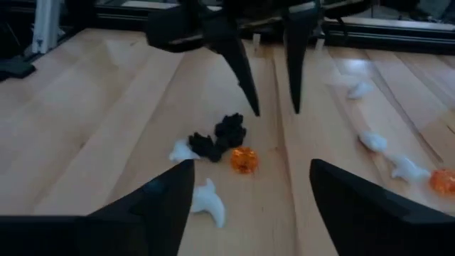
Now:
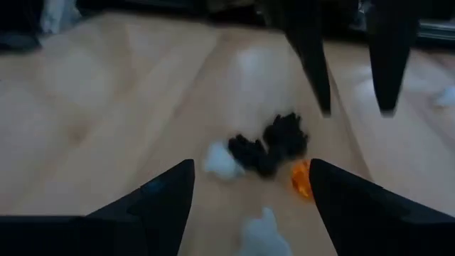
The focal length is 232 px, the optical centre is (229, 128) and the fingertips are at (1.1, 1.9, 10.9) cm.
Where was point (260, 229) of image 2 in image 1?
[203, 193]
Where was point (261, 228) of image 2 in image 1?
[204, 192]
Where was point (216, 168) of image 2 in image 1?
[179, 157]
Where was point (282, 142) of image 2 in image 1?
[225, 135]
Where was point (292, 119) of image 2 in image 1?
[236, 117]
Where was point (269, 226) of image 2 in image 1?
[209, 190]
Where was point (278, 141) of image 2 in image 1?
[223, 135]
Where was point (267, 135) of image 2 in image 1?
[216, 131]
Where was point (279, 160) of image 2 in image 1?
[223, 148]
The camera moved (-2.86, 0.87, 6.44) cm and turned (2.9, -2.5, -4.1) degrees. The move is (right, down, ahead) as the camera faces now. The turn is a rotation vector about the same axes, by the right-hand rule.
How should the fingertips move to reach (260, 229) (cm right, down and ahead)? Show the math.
Match in image 1: (203, 193)
Lens distortion: small
With the camera's turn undone = (203, 193) rotated by (-2.9, 2.5, 4.1) degrees = (208, 204)
Shift in x = 208 - 260 = -52 px
Pixels from centre = 208 - 229 = -21 px
Depth = (focal length * move right - pixels from centre * move ahead) / shift = (232 * (-2.86) - (-21) * 6.44) / (-52) = (-663.52 - (-135.24)) / (-52) = -528.28 / (-52) = 10.2 cm
Right of the camera = (x - centre x) * depth / focal length = (260 - 229) * 10.2 / 232 = 1.4 cm
Down from the camera = (y - centre y) * depth / focal length = (229 - 128) * 10.2 / 232 = 4.4 cm
Offset = (right, down, depth) - fingertips = (1.4, 4.4, 10.2) - (1.1, 1.9, 10.9) = (0.3, 2.5, -0.7) cm
Between the fingers? no
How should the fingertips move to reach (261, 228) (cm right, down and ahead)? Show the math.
Match in image 1: (204, 192)
Lens distortion: small
With the camera's turn undone = (204, 192) rotated by (-2.9, 2.5, 4.1) degrees = (209, 203)
Shift in x = 209 - 261 = -52 px
Pixels from centre = 209 - 229 = -20 px
Depth = (focal length * move right - pixels from centre * move ahead) / shift = (232 * (-2.86) - (-20) * 6.44) / (-52) = (-663.52 - (-128.8)) / (-52) = -534.72 / (-52) = 10.3 cm
Right of the camera = (x - centre x) * depth / focal length = (261 - 229) * 10.3 / 232 = 1.4 cm
Down from the camera = (y - centre y) * depth / focal length = (228 - 128) * 10.3 / 232 = 4.4 cm
Offset = (right, down, depth) - fingertips = (1.4, 4.4, 10.3) - (1.1, 1.9, 10.9) = (0.3, 2.5, -0.6) cm
Between the fingers? no
